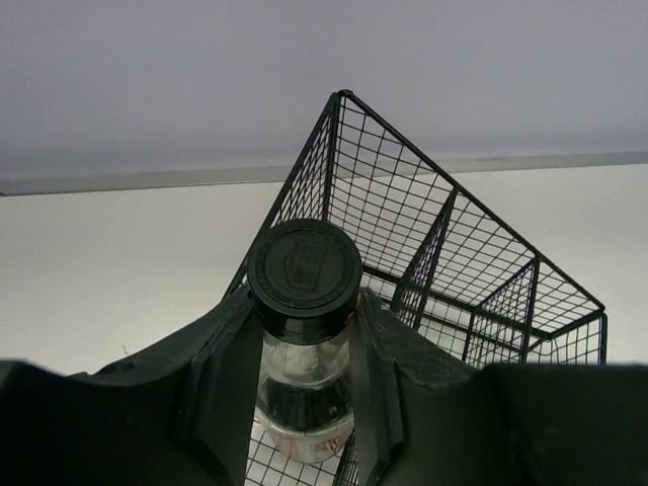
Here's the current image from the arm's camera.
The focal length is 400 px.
[request] left or right of the jaws: the basket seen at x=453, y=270
[reply] Right
[request] Tell me whether the jaws would still fall short of the basket once pushed 360 millimeters along their axis.
[reply] Nope
[request] So how far away from us is the black cap in this picture?
[reply] Approximately 109 millimeters
